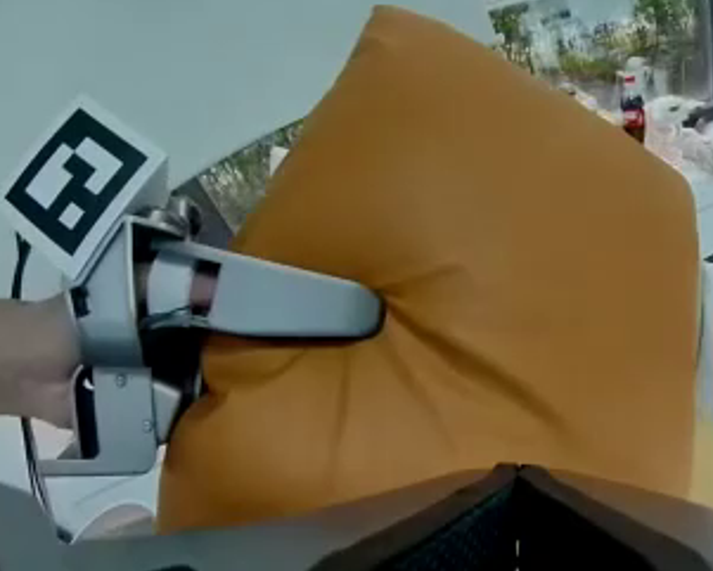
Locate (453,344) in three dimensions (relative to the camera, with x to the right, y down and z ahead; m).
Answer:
(0.044, 0.028, 0.163)

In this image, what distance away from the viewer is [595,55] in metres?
0.79

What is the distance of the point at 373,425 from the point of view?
0.520ft

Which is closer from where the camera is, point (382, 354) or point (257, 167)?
point (382, 354)

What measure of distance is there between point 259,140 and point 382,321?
712 millimetres

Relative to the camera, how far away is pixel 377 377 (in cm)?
16.8

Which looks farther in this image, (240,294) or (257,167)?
(257,167)

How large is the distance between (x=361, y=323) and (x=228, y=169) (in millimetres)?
885

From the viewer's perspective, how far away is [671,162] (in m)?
0.63

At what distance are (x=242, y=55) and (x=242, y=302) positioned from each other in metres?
0.71

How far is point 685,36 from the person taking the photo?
0.68m

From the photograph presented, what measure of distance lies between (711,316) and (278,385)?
2.076 ft

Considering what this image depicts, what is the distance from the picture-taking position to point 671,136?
1.949 feet

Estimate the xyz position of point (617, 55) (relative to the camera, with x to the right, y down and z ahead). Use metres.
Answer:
(0.715, -0.736, 0.779)

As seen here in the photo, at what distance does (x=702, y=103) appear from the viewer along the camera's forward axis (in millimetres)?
719

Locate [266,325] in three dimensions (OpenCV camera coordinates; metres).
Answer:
(-0.039, 0.017, 0.165)

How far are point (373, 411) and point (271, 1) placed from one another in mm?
778

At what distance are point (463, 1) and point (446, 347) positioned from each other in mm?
760

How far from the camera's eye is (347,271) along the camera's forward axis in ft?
0.58

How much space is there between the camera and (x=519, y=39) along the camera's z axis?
815 millimetres
